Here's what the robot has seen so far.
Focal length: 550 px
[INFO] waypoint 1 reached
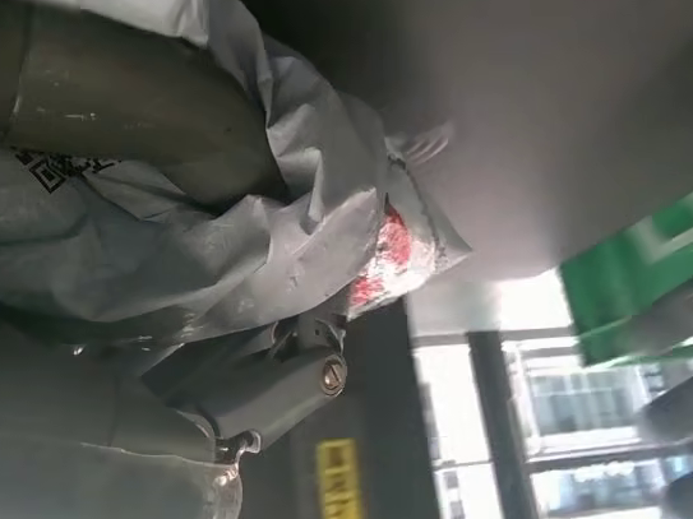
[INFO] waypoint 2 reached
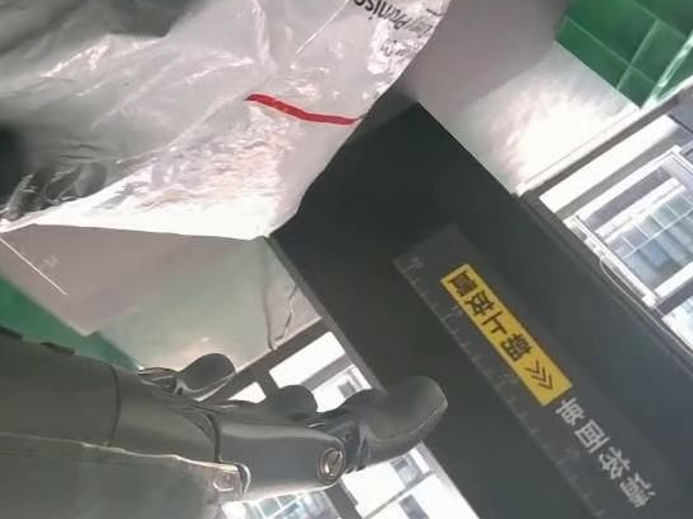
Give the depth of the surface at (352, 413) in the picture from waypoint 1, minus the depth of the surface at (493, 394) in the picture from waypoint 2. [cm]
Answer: 4.9 cm.
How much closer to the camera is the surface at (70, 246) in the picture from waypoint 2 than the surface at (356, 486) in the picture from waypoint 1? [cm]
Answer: 6.0 cm.
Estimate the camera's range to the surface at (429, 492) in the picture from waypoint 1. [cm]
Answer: 36.5 cm.
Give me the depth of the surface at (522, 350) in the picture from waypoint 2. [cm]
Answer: 32.9 cm.
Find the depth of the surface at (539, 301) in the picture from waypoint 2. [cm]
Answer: 34.2 cm.
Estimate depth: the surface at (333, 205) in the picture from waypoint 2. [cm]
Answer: 36.8 cm.
